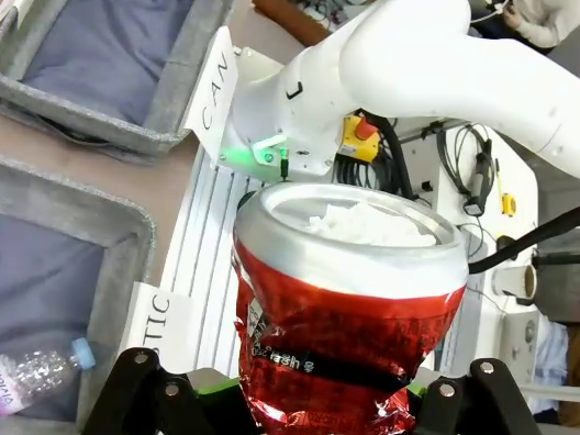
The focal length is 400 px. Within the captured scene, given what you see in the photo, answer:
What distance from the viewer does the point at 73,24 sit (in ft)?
1.24

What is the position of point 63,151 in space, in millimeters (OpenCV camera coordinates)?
(-253, -77, 392)

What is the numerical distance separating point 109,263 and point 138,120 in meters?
0.17

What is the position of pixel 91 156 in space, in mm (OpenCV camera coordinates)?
(-226, -72, 412)

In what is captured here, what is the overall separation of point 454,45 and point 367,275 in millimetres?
300

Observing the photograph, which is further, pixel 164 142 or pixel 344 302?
pixel 164 142

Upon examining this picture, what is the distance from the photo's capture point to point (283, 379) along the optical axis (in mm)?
91

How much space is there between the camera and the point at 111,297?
0.39 m

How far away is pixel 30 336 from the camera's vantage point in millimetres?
338

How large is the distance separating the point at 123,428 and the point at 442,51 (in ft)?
1.12

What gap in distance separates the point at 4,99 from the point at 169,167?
21.5 centimetres

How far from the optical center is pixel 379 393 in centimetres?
9.1

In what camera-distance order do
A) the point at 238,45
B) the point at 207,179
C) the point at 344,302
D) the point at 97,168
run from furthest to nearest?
the point at 238,45 > the point at 207,179 > the point at 97,168 > the point at 344,302

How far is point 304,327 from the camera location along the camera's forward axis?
0.289ft

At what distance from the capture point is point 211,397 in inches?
3.98

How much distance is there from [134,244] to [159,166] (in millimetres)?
111

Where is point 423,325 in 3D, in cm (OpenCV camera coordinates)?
(3.1, 2.5, 8.6)

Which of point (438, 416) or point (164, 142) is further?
point (164, 142)

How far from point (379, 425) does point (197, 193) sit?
430 millimetres

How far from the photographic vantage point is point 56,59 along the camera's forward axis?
1.208 feet

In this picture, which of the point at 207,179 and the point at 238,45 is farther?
the point at 238,45

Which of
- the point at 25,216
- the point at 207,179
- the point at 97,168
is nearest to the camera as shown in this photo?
the point at 25,216

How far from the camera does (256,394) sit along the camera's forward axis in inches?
3.73
